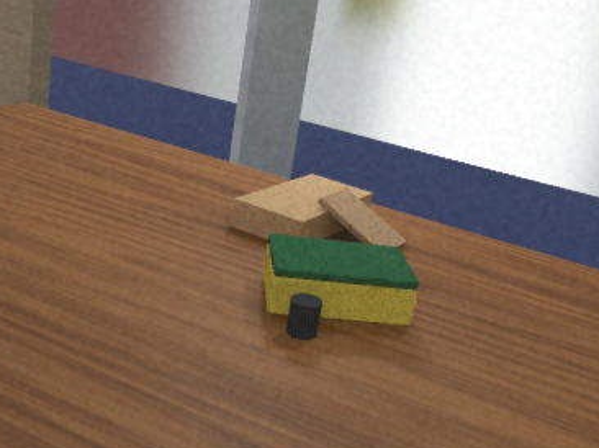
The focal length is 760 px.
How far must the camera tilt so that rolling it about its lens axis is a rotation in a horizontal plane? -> 71 degrees
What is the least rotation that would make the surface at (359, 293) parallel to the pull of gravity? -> 3 degrees
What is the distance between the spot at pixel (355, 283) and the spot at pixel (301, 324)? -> 4.9 cm
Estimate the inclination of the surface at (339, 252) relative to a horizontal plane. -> 0 degrees
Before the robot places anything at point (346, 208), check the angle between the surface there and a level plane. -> 24 degrees
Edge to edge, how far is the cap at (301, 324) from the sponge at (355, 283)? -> 1.0 cm
